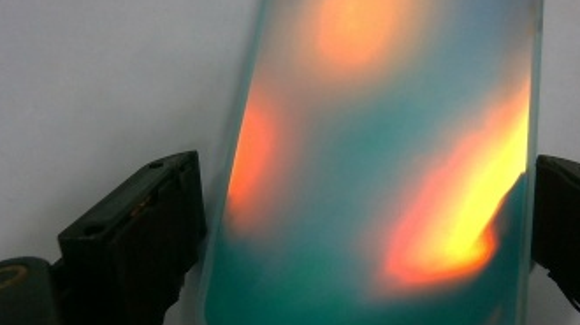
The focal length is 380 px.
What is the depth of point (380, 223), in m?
0.090
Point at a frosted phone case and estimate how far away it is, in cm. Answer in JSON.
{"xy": [362, 278], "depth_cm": 8.7}
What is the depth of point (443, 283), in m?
0.087
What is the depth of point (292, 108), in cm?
10.3
